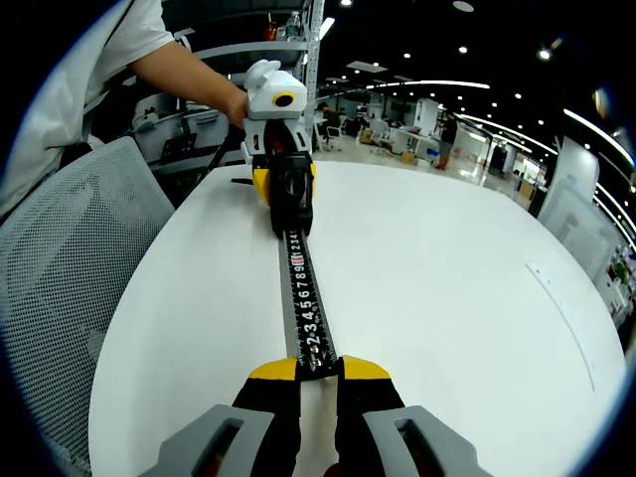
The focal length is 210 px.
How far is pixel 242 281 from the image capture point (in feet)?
0.620

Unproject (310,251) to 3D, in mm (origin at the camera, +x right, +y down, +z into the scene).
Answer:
(-13, 2, 234)

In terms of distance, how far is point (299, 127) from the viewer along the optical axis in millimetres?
266

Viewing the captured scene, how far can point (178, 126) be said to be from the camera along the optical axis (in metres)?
0.900

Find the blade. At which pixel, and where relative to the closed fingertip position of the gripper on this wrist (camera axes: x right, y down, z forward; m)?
(305,309), offset (-0.015, -0.022, 0.013)

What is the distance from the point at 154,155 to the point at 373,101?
224.98 inches

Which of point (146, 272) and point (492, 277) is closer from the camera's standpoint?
point (146, 272)

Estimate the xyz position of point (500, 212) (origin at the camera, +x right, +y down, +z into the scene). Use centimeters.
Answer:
(51.9, -11.2, 44.1)

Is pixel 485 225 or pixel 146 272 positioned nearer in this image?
pixel 146 272

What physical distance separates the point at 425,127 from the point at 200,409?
240.06 inches

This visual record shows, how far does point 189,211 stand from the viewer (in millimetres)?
296

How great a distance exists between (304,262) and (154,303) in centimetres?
15.5

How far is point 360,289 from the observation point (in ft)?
0.635

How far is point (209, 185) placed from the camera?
395 millimetres

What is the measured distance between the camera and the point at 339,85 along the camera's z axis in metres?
4.430

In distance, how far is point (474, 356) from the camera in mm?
131

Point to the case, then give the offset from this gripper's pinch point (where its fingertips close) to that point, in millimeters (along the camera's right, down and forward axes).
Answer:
[290, 195], offset (-38, -122, 97)

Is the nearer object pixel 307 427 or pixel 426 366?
pixel 307 427

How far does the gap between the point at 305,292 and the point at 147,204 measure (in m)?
0.302
